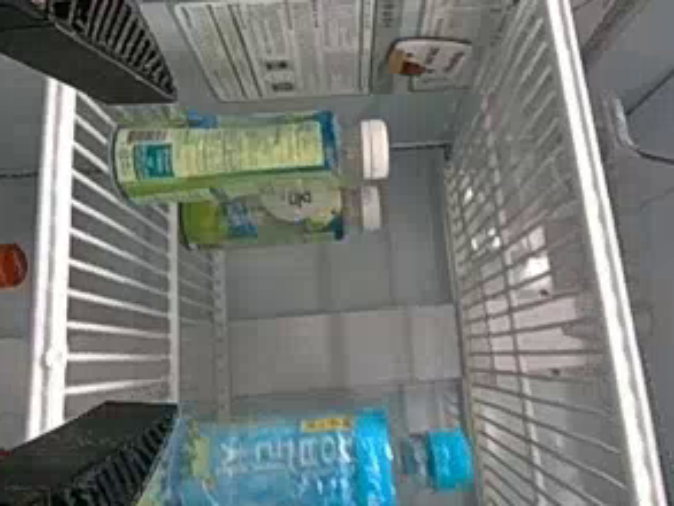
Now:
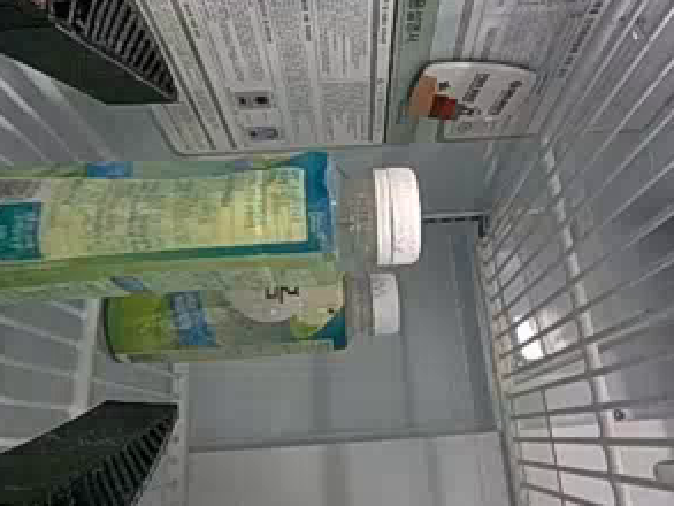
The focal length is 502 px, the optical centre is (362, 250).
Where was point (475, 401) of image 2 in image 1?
[439, 284]
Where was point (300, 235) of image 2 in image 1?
[319, 161]
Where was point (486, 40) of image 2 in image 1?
[437, 26]
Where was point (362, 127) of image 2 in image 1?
[352, 82]
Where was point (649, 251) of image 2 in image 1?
hidden
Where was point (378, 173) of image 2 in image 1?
[363, 124]
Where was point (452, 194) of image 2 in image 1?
[422, 129]
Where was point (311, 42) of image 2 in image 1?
[318, 29]
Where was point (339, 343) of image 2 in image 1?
[338, 235]
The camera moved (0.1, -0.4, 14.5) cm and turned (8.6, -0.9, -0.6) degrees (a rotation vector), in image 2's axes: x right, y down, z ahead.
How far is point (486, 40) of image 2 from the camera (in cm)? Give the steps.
In image 1: (437, 26)
Lens distortion: small
Without the rotation = (437, 26) rotated by (-8.6, 0.9, 0.6) degrees = (443, 112)
Shift in y = 112 − 40 = 72 px
Pixels from centre = 112 − 250 = -138 px
Depth = (focal length × move down − pixels from centre × move ahead) / shift = (502 × (-0.4) − (-138) × 14.5) / 72 = (-200.8 − (-2001)) / 72 = 1800.2 / 72 = 25.0 cm
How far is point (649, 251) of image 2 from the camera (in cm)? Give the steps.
In image 1: hidden, so can't triangulate
Depth by eye ≈ 47.6 cm
